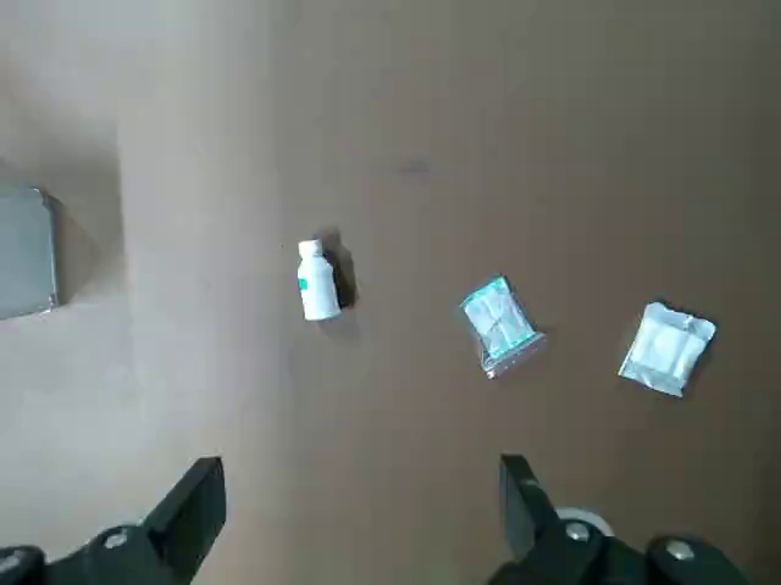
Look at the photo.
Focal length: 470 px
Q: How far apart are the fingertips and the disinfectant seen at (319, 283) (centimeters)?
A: 44.6 cm, roughly.
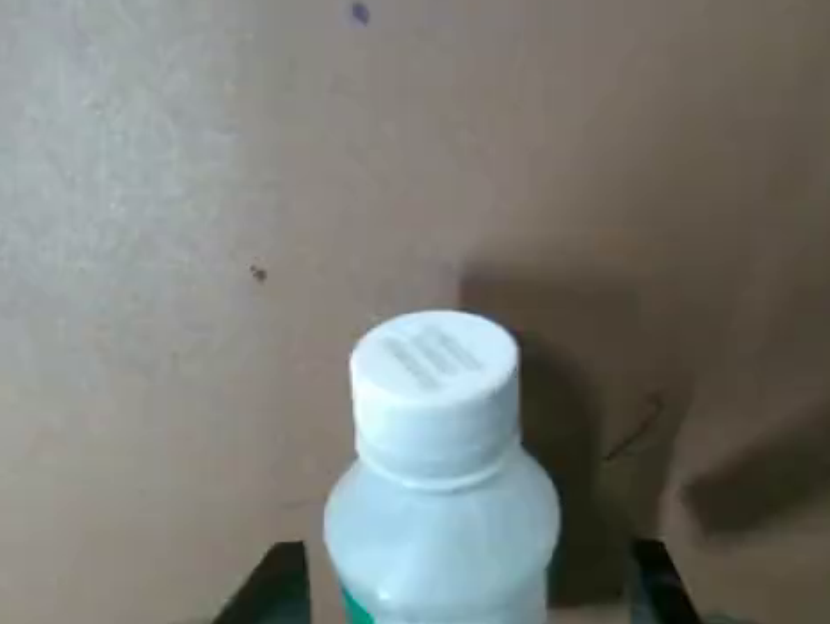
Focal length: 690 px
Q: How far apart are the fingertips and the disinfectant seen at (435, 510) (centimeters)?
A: 4.4 cm, roughly.
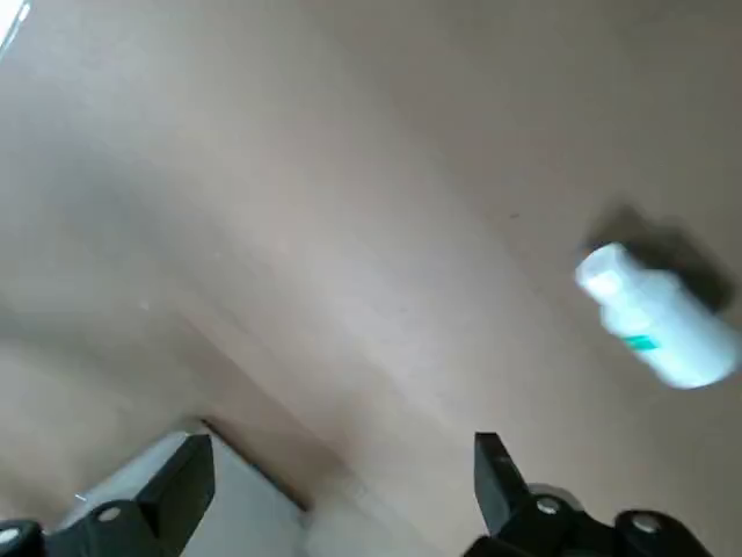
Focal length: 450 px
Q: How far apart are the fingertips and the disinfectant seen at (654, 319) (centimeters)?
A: 20.2 cm, roughly.
